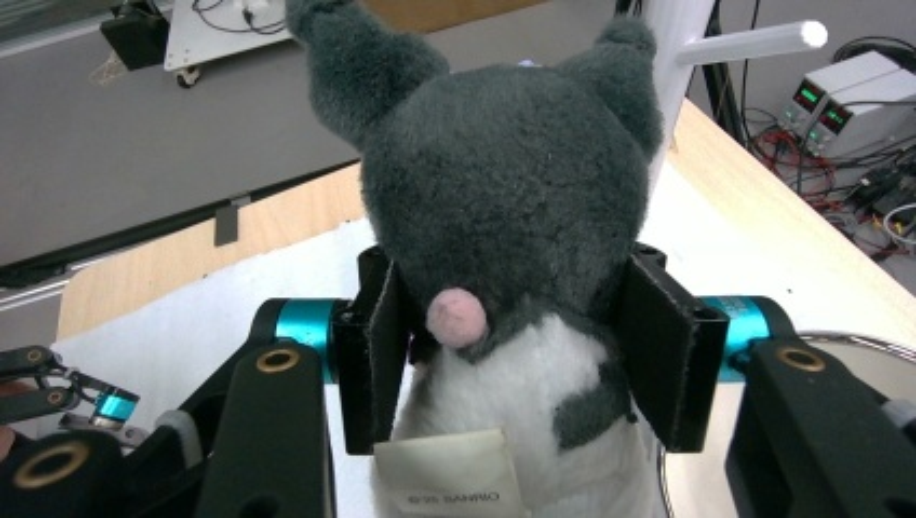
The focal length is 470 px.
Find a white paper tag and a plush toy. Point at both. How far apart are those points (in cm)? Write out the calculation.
White paper tag: at (446, 473), depth ≈ 7.5 cm
Plush toy: at (506, 147), depth ≈ 8.3 cm
Difference across the image ≈ 5.5 cm
Depth difference = 8.3 − 7.5 = 0.8 cm
Distance = √(difference across the image² + depth difference²) = √(5.5² + 0.8²) = 5.6 cm
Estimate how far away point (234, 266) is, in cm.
37.6
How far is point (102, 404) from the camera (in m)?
0.227
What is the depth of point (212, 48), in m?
1.632
